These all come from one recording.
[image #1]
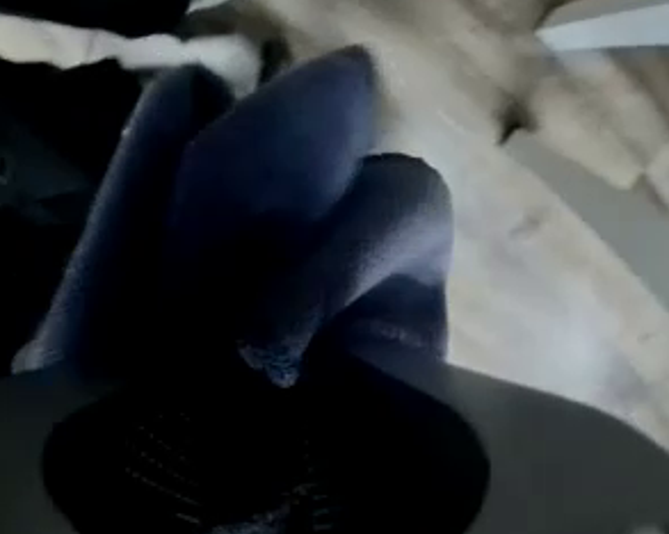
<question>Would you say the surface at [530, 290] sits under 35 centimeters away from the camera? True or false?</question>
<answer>false</answer>
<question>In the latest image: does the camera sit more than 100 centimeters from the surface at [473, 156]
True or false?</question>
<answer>false</answer>
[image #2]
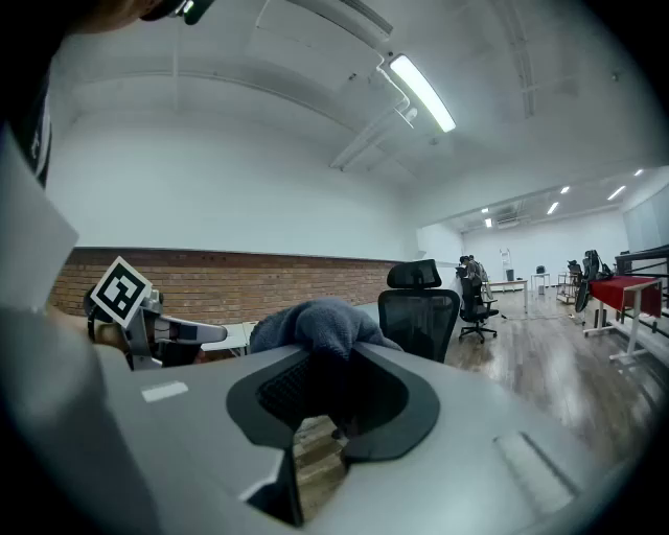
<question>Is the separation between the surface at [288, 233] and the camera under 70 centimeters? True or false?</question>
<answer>false</answer>
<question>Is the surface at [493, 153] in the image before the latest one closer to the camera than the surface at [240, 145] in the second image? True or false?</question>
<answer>true</answer>
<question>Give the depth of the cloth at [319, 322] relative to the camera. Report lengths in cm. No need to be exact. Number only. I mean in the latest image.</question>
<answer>10</answer>
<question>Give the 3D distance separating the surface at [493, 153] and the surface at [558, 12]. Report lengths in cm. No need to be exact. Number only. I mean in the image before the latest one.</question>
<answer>27</answer>
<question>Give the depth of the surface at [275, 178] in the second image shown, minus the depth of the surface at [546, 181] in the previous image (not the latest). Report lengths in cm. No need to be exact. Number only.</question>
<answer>122</answer>
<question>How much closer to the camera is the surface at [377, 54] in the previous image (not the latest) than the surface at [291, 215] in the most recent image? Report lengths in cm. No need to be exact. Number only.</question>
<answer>118</answer>
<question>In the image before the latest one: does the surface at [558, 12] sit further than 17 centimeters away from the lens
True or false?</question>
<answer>true</answer>
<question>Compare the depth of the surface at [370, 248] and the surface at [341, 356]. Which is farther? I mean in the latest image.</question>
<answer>surface at [370, 248]</answer>
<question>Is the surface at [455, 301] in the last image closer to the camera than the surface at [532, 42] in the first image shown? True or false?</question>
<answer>false</answer>
